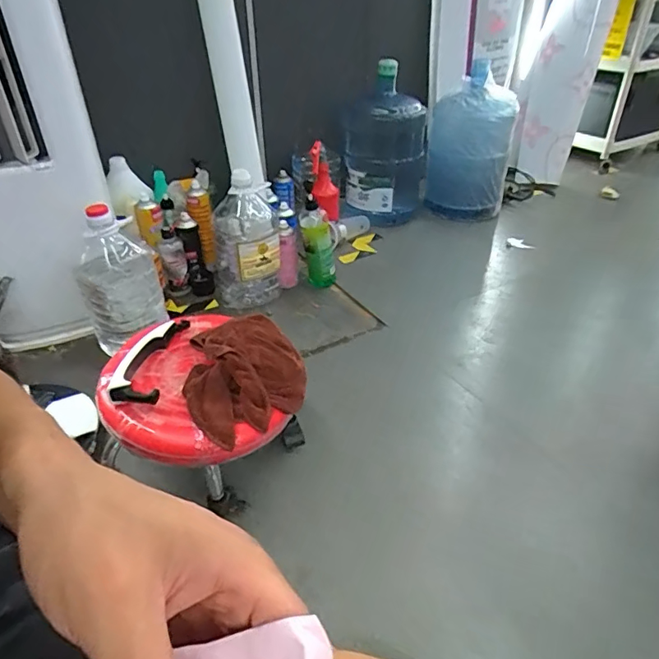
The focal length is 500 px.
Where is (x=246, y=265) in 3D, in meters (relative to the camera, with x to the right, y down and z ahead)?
(-0.204, -0.157, 1.236)

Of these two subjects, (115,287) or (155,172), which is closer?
(115,287)

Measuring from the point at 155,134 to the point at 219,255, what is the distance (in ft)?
1.307

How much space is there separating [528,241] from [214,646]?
1.621m

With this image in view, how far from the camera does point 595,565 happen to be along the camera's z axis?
27.94 inches

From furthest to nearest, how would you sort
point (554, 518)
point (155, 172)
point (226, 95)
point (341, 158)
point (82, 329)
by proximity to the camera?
point (341, 158)
point (155, 172)
point (226, 95)
point (82, 329)
point (554, 518)

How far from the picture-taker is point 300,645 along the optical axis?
0.176m

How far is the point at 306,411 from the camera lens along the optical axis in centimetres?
103.5

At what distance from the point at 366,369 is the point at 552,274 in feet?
2.215

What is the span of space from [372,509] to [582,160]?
209.7cm

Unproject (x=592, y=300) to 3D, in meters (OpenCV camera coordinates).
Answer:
(0.686, -0.076, 1.306)

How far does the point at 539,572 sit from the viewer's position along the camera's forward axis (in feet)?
2.326

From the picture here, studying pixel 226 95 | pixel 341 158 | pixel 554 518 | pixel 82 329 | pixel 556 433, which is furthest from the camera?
pixel 341 158

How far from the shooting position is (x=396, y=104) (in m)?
1.558

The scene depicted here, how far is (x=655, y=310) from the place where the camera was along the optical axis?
1.266 m

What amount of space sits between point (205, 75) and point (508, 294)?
0.966m

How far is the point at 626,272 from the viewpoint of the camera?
145.0 centimetres

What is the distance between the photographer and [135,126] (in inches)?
55.10

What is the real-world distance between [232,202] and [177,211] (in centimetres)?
21.9

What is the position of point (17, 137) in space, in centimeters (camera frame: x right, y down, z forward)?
(-60.3, -37.1, 97.1)

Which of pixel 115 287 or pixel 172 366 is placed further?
pixel 115 287

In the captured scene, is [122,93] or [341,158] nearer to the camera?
[122,93]

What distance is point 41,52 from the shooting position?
92.7cm
